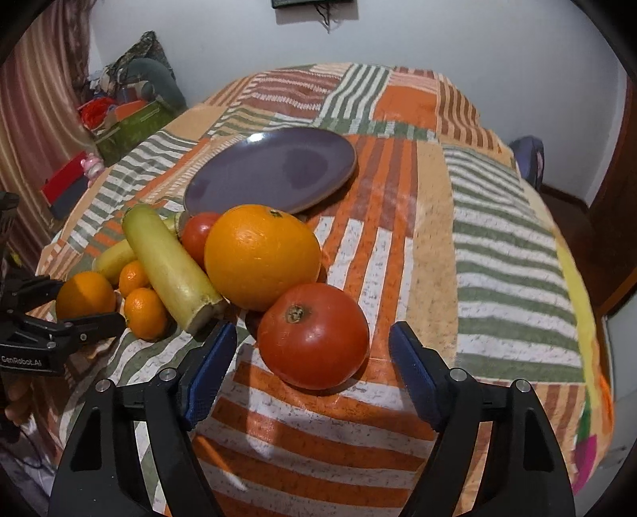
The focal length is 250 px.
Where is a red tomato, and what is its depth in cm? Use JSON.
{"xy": [314, 334], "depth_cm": 9.3}
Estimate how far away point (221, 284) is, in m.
0.124
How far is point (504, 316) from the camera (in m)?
0.120
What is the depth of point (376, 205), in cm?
20.2
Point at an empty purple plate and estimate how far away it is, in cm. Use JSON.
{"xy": [275, 167], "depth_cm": 27.0}
